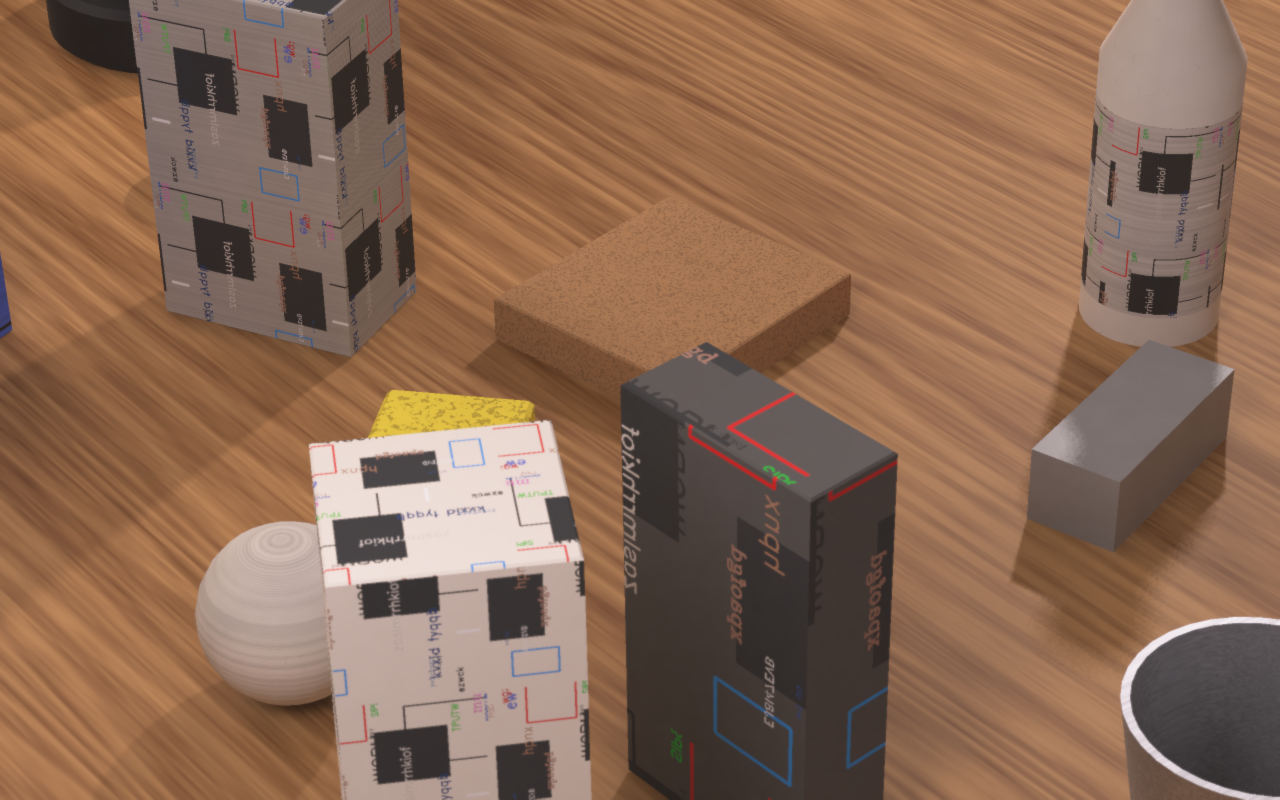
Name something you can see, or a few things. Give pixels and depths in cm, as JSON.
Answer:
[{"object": "ball", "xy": [267, 615], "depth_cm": 104.5}]

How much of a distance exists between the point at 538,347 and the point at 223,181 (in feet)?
0.495

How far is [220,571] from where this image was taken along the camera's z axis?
3.475 ft

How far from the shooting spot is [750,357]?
1253mm

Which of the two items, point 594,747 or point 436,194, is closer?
point 594,747

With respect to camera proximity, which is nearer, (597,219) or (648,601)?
(648,601)

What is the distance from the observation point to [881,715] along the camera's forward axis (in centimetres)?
98.5

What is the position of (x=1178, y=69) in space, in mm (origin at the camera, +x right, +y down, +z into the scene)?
(219, -134, 1207)

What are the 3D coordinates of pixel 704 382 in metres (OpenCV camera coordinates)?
(0.021, -0.006, 0.962)

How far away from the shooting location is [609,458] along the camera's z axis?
3.985 ft

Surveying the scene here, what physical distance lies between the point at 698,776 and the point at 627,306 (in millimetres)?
304

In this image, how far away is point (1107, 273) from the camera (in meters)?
1.269

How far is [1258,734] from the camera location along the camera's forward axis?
39.06 inches

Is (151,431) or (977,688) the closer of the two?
(977,688)

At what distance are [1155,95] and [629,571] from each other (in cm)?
35.1

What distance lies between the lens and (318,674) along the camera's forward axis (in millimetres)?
1056

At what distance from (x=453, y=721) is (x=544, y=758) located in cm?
3.1

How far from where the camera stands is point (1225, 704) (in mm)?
988
